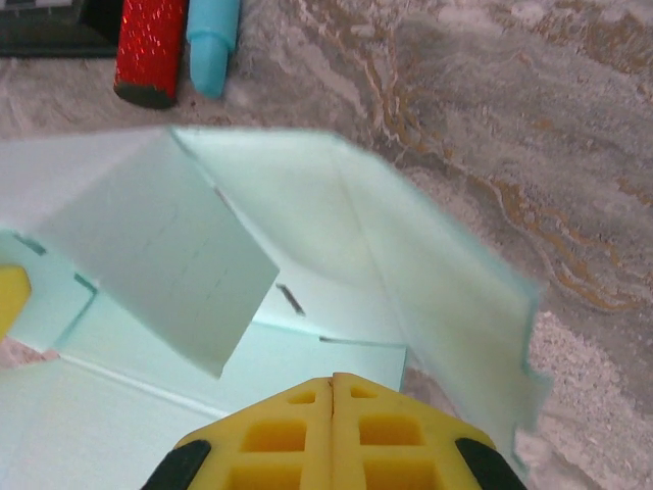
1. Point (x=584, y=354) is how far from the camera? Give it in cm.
Roughly 18.5cm
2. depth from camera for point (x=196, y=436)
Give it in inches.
Roughly 2.6in
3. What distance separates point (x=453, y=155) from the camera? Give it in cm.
Roughly 21.9cm
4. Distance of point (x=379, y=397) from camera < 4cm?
Nope
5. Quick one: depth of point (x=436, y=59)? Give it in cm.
Roughly 23.0cm
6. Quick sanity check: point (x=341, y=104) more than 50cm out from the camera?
Nope
